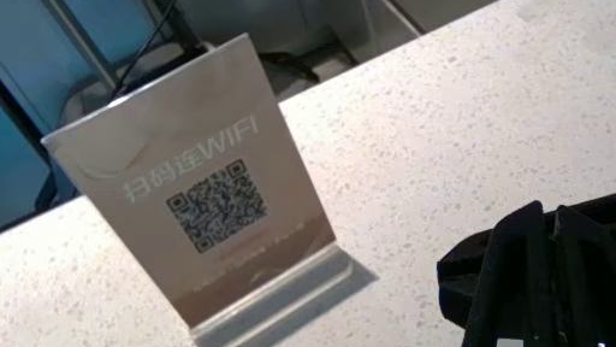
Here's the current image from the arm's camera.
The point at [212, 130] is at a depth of 40.6 cm.
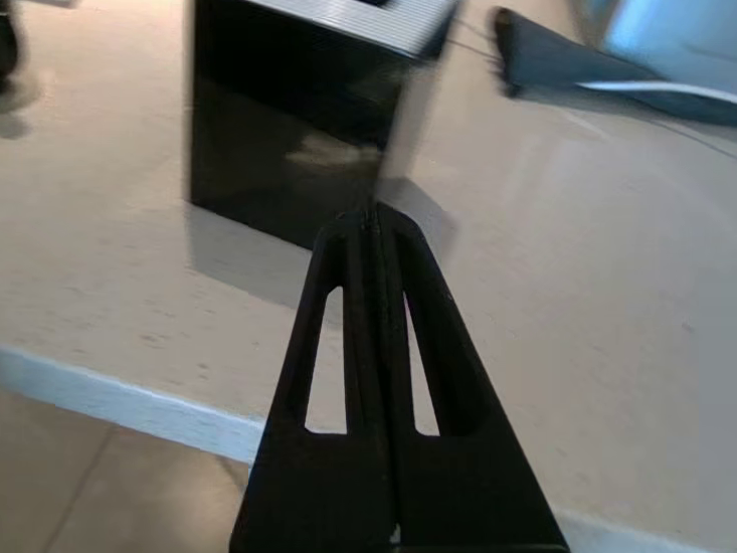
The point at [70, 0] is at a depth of 62.0 cm.
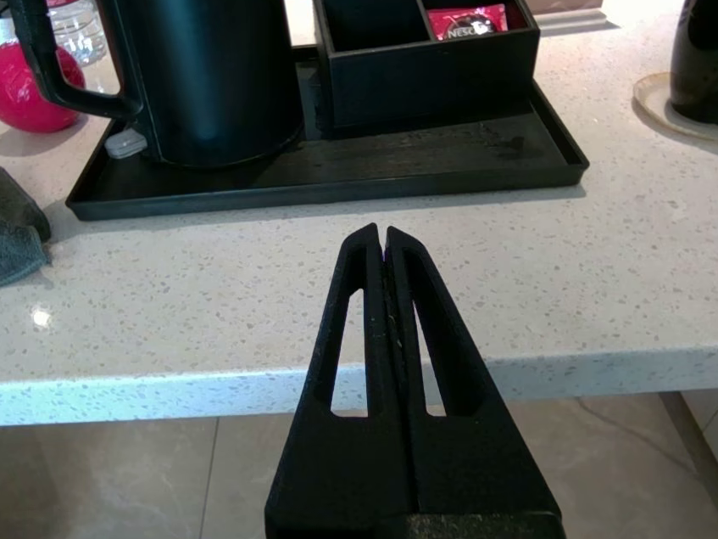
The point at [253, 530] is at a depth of 103.6 cm.
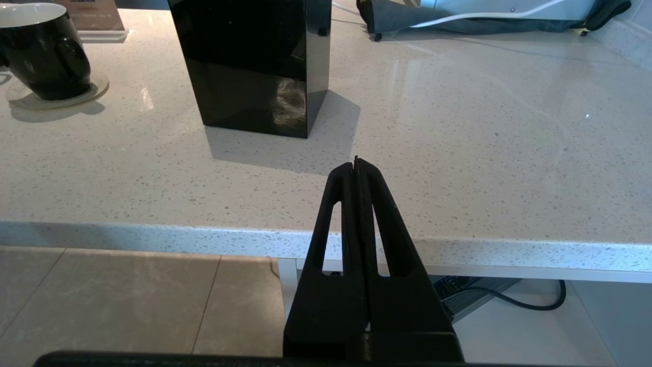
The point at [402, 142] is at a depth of 38.1 cm.
